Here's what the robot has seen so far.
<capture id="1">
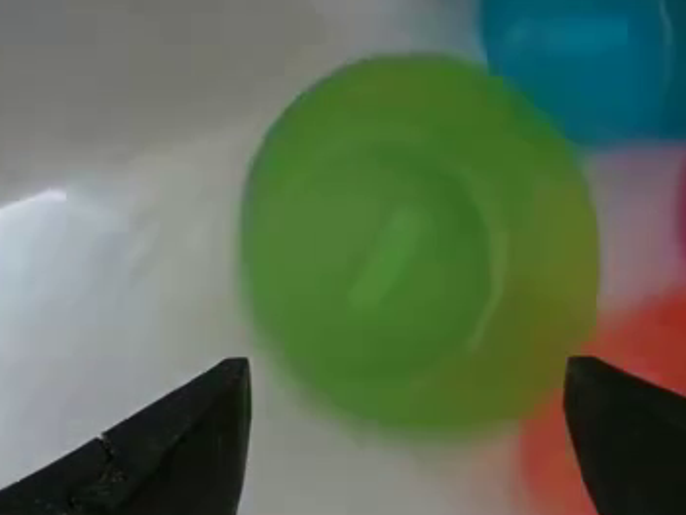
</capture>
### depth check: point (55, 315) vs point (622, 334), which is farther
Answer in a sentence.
Point (622, 334) is more distant.

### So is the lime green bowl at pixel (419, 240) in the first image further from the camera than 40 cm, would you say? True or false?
false

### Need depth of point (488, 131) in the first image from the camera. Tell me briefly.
Roughly 25.3 cm from the viewpoint.

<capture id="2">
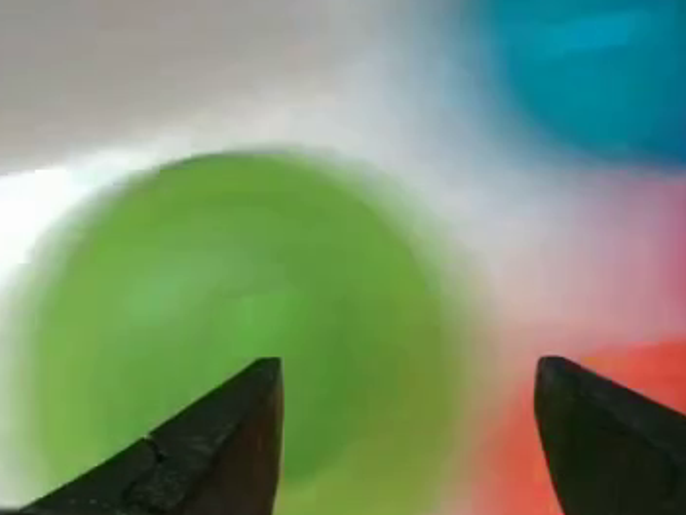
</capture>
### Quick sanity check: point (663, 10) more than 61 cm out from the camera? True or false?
false

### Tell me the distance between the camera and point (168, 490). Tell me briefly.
Roughly 6.2 cm.

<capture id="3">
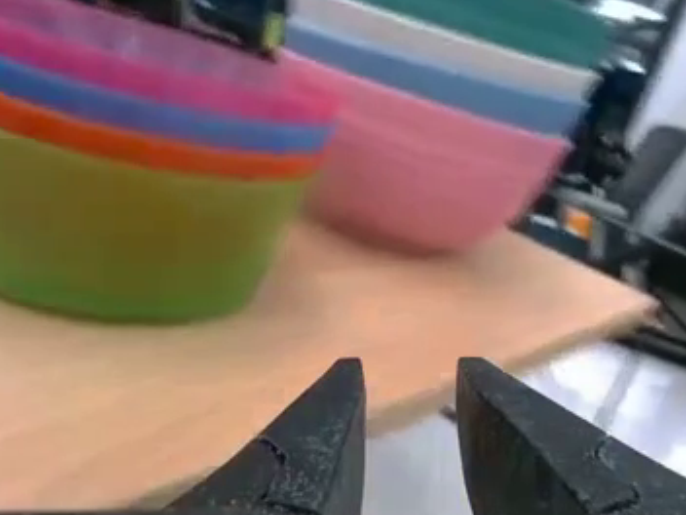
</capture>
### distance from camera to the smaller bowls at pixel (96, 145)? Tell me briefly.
14.2 cm from the camera.

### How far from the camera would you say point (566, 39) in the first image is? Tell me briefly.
About 25.8 cm from the camera.

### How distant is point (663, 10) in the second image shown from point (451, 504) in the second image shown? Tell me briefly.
Best guess: 20.4 cm.

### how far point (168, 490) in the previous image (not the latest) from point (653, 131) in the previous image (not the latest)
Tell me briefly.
roughly 23.8 cm

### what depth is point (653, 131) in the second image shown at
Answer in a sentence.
I'd estimate 24.2 cm.

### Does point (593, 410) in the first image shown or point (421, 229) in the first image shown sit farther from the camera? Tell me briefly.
Point (421, 229) in the first image shown, I'd say.

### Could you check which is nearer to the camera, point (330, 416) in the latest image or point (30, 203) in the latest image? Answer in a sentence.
Point (330, 416) in the latest image sits closer.

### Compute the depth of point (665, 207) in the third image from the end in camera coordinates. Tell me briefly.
Depth: 28.4 cm.

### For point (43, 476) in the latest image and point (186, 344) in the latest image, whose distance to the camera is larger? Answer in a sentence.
Point (186, 344) in the latest image sits farther back.

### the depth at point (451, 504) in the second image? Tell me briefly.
Depth: 22.7 cm.

